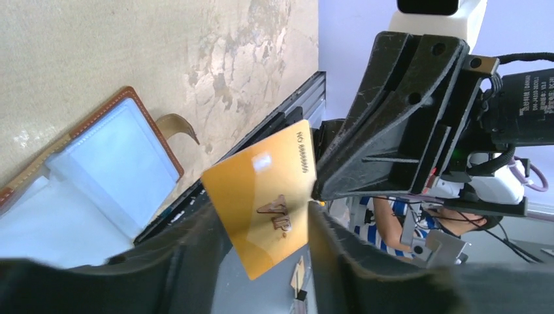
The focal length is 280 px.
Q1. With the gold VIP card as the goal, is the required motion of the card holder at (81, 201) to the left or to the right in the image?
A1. right

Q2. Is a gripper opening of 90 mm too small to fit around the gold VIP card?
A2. no

